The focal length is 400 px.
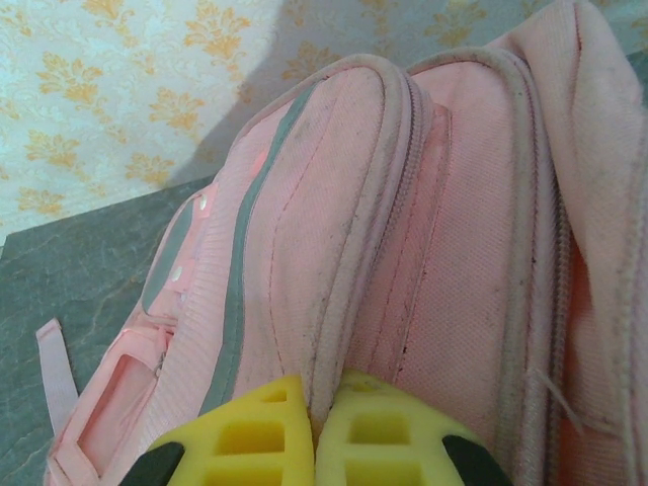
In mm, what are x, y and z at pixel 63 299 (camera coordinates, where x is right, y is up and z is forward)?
(-289, -62, 446)

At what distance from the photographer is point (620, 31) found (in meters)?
0.41

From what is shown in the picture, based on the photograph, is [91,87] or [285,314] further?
[91,87]

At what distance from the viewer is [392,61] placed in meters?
0.40

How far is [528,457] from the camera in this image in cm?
7.9

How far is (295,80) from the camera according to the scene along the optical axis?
0.40 metres

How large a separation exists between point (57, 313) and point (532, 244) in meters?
0.49

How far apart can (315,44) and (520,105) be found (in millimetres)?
304

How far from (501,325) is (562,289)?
17 mm

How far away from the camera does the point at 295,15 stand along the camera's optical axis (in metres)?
0.34

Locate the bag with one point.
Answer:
(425, 203)

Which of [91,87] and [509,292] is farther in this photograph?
[91,87]

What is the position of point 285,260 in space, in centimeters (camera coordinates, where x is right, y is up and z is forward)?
(-0.9, -0.5, 11.0)

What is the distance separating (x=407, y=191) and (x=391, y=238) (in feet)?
0.04

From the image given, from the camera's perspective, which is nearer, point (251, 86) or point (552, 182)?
point (552, 182)

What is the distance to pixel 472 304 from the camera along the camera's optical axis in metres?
0.09

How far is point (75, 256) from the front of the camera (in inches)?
18.60

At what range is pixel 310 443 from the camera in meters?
0.06
